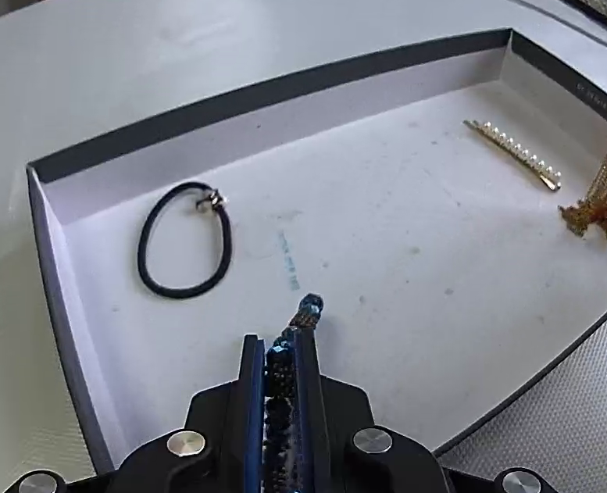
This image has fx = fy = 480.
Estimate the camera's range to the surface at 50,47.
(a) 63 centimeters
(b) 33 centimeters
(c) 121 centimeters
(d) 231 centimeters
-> b
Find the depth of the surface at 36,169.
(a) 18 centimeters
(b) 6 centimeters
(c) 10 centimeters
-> a
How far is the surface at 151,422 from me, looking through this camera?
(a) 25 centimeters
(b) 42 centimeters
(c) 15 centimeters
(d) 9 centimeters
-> c
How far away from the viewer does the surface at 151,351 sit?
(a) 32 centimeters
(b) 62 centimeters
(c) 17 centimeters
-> c
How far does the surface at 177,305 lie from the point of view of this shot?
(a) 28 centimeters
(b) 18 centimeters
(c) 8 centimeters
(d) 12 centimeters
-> b
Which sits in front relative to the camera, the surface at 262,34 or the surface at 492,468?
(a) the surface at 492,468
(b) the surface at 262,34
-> a
